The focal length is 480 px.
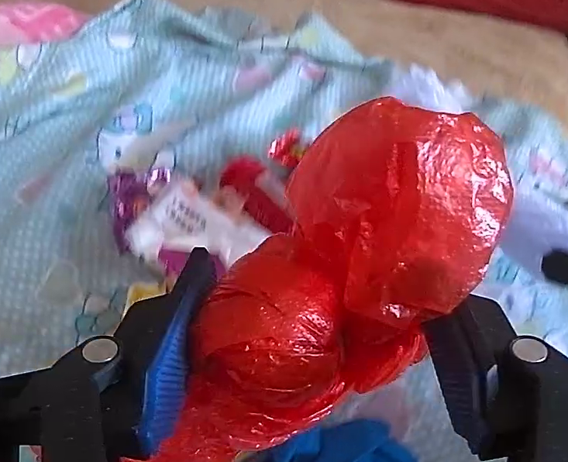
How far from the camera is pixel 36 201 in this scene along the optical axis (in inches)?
11.11

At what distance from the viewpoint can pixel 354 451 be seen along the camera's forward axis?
0.182 m

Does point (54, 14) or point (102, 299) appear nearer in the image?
point (102, 299)

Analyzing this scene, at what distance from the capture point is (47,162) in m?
0.320

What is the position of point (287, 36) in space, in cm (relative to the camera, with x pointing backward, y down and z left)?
(-47.7, -20.5, -0.3)

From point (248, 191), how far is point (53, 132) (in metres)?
0.168

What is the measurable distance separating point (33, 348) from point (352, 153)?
21.0 cm

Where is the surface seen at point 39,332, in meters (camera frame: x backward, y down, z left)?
(-0.232, 0.059, 0.131)

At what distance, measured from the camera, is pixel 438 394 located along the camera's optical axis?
23.1 cm

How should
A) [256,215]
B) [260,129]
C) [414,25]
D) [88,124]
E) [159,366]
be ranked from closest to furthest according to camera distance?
[159,366] < [256,215] < [88,124] < [260,129] < [414,25]

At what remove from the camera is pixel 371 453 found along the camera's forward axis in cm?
18.3

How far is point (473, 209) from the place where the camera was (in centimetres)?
8.9

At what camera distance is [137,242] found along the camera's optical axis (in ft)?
0.775

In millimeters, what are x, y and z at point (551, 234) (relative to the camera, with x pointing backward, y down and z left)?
(-221, 7, -138)

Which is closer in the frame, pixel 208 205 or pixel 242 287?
pixel 242 287

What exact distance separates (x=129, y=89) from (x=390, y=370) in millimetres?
339

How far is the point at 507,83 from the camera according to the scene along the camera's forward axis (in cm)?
55.0

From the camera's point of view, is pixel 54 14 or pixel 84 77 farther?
pixel 54 14

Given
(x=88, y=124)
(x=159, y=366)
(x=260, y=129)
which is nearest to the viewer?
(x=159, y=366)

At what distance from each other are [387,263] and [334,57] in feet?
1.480

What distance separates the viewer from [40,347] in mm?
226

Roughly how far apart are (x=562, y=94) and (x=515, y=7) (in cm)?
27.9

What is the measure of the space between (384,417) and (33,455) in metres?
0.166
